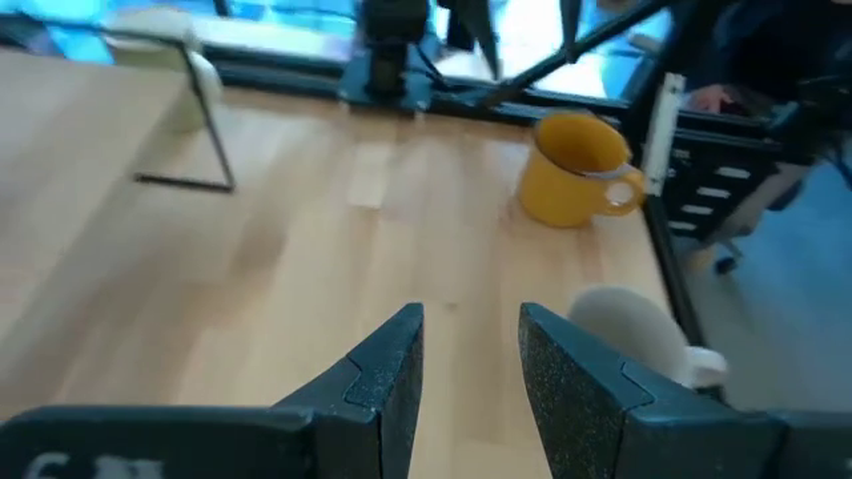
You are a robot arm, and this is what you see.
fingertip-to-pale mug at (x=614, y=313) distance: 30.9 cm
